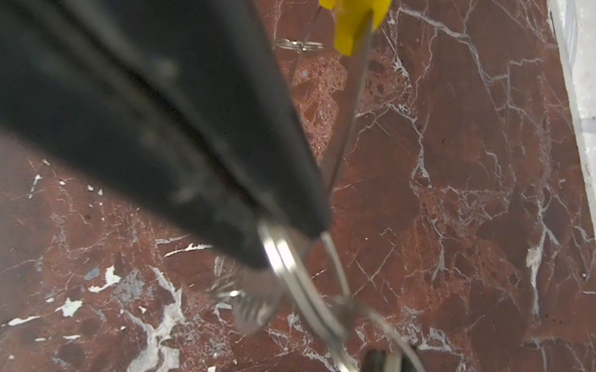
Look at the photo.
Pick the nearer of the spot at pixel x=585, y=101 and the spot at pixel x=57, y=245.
the spot at pixel x=57, y=245
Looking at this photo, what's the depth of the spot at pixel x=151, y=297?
roughly 0.297 meters
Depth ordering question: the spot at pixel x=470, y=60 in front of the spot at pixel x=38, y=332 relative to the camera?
no
